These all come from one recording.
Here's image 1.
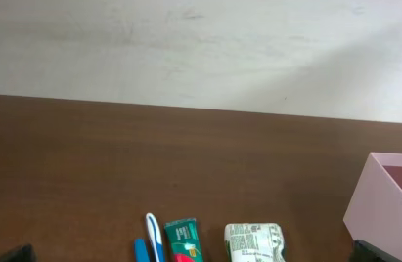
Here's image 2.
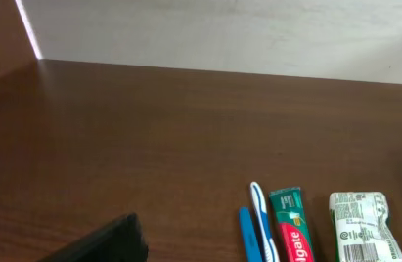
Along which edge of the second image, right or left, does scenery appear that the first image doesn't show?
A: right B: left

B

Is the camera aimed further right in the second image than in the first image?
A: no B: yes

A

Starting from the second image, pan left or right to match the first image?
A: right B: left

A

